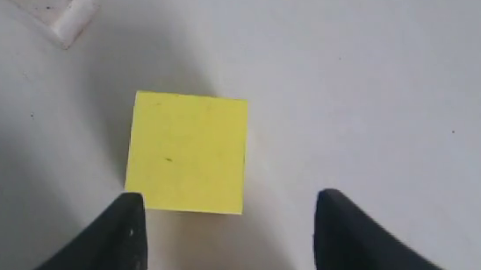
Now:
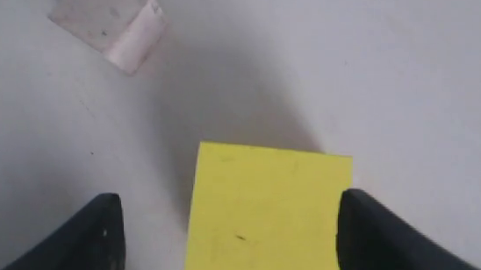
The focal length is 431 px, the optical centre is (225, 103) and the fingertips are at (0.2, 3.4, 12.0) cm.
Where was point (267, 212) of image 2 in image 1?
[188, 141]
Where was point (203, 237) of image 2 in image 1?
[140, 160]
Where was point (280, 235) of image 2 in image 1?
[198, 156]
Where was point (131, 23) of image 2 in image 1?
[72, 0]
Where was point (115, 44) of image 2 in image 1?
[58, 18]
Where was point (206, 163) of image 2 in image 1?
[143, 107]
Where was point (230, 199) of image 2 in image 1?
[161, 132]
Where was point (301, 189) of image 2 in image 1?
[212, 124]
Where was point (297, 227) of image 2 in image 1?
[210, 151]
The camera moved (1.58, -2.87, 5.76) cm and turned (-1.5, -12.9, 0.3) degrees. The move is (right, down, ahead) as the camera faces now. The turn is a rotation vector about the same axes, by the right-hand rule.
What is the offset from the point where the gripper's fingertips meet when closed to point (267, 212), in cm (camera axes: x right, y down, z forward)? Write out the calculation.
Same point in image 1: (188, 141)
Lens distortion: small
Without the rotation = (188, 141) rotated by (1.5, 12.9, -0.3) degrees = (286, 130)
Parallax in y = 130 - 212 = -82 px
Pixels from centre = 130 - 103 = 27 px
Depth = (focal length * move down - pixels from centre * move ahead) / parallax = (431 * (-2.87) - 27 * 5.76) / (-82) = (-1236.97 - 155.52) / (-82) = -1392.49 / (-82) = 17.0 cm
Right of the camera = (x - centre x) * depth / focal length = (267 - 225) * 17.0 / 431 = 1.7 cm
Down from the camera = (y - centre y) * depth / focal length = (212 - 103) * 17.0 / 431 = 4.3 cm
From the fingertips = (right, down, depth) - fingertips = (1.7, 4.3, 17.0) - (0.2, 3.4, 12.0) = (1.5, 0.9, 5.0) cm
If I closed now, would that point be between the fingertips? no
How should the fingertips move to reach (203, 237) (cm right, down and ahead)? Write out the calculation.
Same point in image 1: (140, 160)
Lens distortion: small
Without the rotation = (140, 160) rotated by (1.5, 12.9, -0.3) degrees = (238, 148)
Parallax in y = 148 - 237 = -89 px
Pixels from centre = 148 - 103 = 45 px
Depth = (focal length * move down - pixels from centre * move ahead) / parallax = (431 * (-2.87) - 45 * 5.76) / (-89) = (-1236.97 - 259.2) / (-89) = -1496.17 / (-89) = 16.8 cm
Right of the camera = (x - centre x) * depth / focal length = (203 - 225) * 16.8 / 431 = -0.9 cm
Down from the camera = (y - centre y) * depth / focal length = (237 - 103) * 16.8 / 431 = 5.2 cm
From the fingertips = (right, down, depth) - fingertips = (-0.9, 5.2, 16.8) - (0.2, 3.4, 12.0) = (-1.1, 1.8, 4.8) cm
If I closed now, would that point be between the fingertips? no
